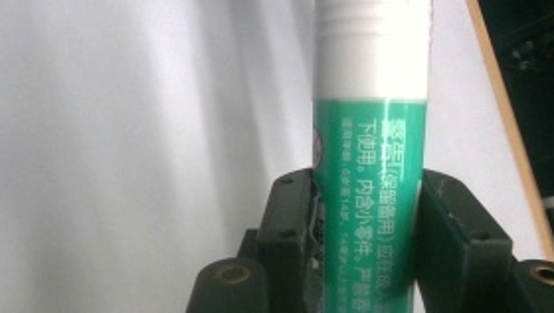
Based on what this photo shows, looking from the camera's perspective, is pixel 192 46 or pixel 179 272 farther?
pixel 192 46

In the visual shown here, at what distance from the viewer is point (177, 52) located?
200 millimetres

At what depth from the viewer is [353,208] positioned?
3.47 inches

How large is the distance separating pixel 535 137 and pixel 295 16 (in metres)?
1.714

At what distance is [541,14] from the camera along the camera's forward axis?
1272 millimetres

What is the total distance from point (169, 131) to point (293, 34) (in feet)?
0.351

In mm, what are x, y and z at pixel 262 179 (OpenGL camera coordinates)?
(-6, -11, -207)

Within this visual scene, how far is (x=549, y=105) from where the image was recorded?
1688mm

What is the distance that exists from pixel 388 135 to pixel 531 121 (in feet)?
6.366

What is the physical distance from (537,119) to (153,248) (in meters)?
1.907

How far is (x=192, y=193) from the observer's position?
0.598ft

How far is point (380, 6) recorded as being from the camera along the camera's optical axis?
0.278 feet

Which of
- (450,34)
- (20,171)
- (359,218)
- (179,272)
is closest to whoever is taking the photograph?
(359,218)

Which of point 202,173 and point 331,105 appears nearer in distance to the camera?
point 331,105

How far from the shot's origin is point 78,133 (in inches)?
6.39

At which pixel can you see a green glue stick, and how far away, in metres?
[369, 193], 0.087 metres

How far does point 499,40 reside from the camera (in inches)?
54.26

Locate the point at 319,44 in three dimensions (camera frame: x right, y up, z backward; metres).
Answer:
(0.009, 0.024, -0.093)
